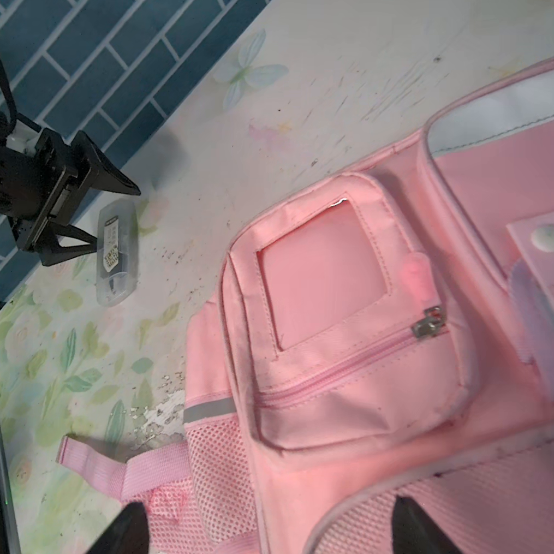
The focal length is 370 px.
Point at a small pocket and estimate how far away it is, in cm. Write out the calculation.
Position in the image: (358, 345)
Opposite edges: (250, 362), (436, 278)
Apparent size = sqrt((436 - 250)^2 + (362 - 278)^2) = 204 px
Actual size ≈ 10.8 cm
Distance from the camera = focal length * actual size / apparent size = 370 * 10.8 / 204 = 19.6 cm
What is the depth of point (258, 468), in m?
0.193
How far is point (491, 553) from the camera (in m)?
0.127
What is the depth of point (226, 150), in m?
0.422
